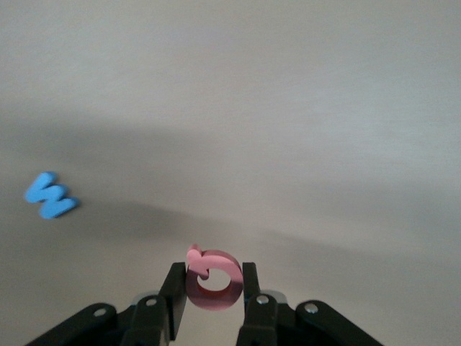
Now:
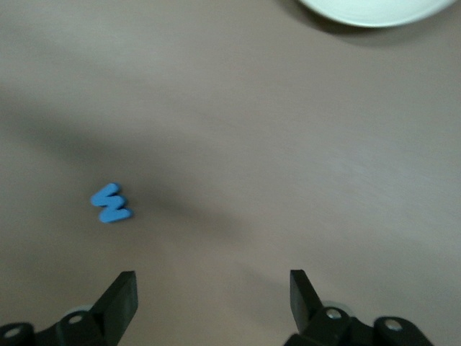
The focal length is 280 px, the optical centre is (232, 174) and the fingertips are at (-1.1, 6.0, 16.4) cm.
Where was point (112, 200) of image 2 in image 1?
[49, 191]
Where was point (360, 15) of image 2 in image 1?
out of view
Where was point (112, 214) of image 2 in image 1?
[54, 207]
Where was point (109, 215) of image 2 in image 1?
[52, 209]
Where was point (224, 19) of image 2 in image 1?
out of view
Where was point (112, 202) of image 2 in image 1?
[50, 194]
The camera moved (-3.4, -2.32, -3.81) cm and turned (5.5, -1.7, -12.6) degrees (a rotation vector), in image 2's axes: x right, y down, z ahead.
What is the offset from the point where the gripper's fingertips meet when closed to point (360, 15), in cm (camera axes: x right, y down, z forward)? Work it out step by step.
Same point in image 1: out of view, so can't triangulate
Estimated depth ~ 25.9 cm
Right of the camera ~ 12.1 cm
Down from the camera ~ -14.9 cm
Offset = (right, down, depth) - fingertips = (12.1, -14.9, 25.9) - (-1.1, 6.0, 16.4) = (13.2, -20.9, 9.5) cm
If I closed now, would that point be between the fingertips? no
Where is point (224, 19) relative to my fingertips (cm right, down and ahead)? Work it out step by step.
Same point in image 1: out of view, so can't triangulate
Estimated depth ~ 28.0 cm
Right of the camera = (x - centre x) * depth / focal length = (224 - 232) * 28.0 / 280 = -0.8 cm
Down from the camera = (y - centre y) * depth / focal length = (19 - 174) * 28.0 / 280 = -15.5 cm
Offset = (right, down, depth) - fingertips = (-0.8, -15.5, 28.0) - (-1.1, 6.0, 16.4) = (0.3, -21.5, 11.6) cm
If I closed now, would that point be between the fingertips? no
